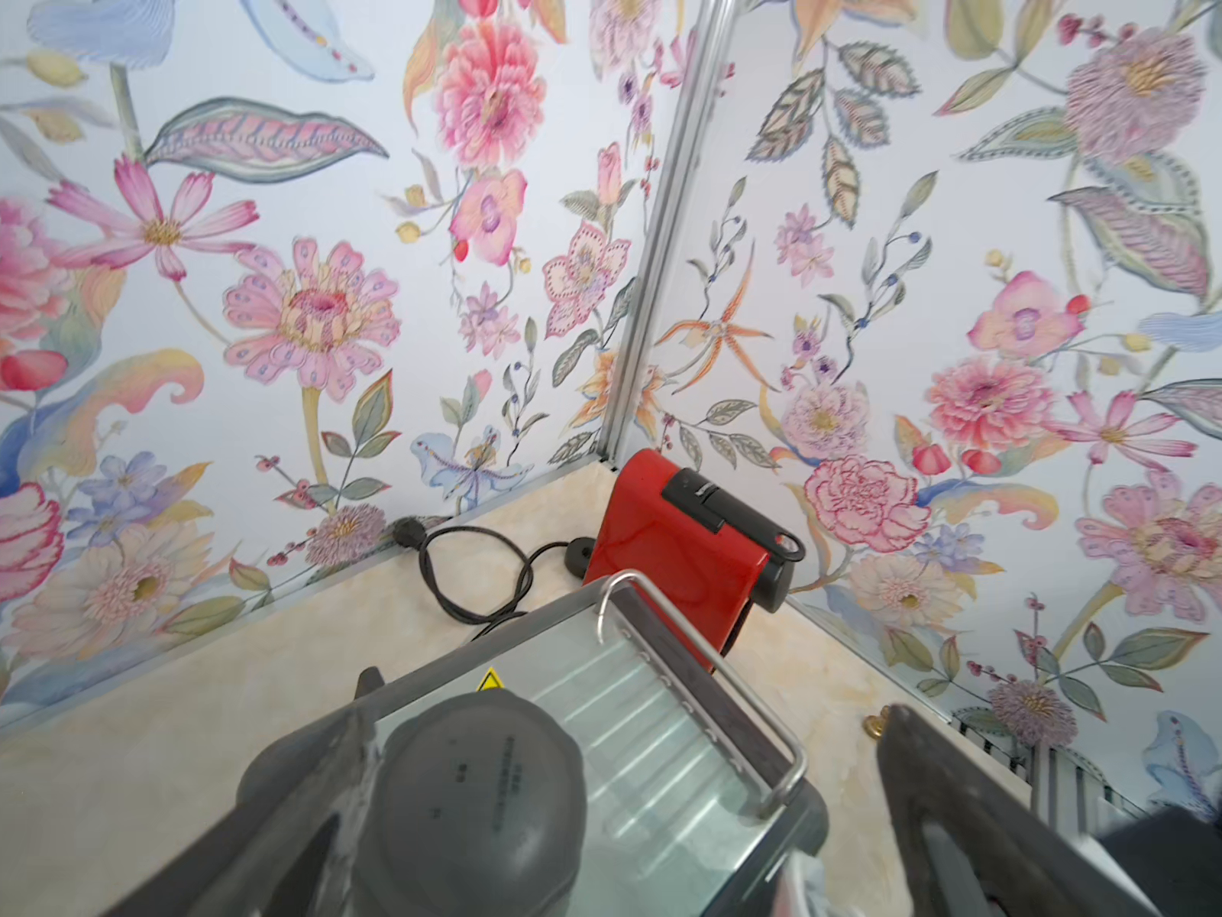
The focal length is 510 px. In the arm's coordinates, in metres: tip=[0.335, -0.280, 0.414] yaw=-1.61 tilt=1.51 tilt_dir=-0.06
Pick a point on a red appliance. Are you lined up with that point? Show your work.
Red appliance: pixel (716, 555)
Spot straight below the gripper: below the picture
Error right in the picture ≈ 0.147 m
Error up in the picture ≈ 0.334 m
Picture right, in the arm's axes = (cos(yaw), sin(yaw)) = (cos(-1.61), sin(-1.61)) = (-0.039, -0.999)
Picture up, in the arm's axes = (-sin(yaw), cos(yaw)) = (0.999, -0.039)
Move = error right × picture right + error up × picture up = 0.147 × (-0.039, -0.999) + 0.334 × (0.999, -0.039) = (0.328, -0.160) m
Goal = tip + move = (0.335, -0.280) + (0.328, -0.160) = (0.663, -0.440) m
Distance to move = √(0.328² + (-0.160)²) = 0.365 m
Lined up (within 0.02 m)? 0.365 ≥ 0.02, so no
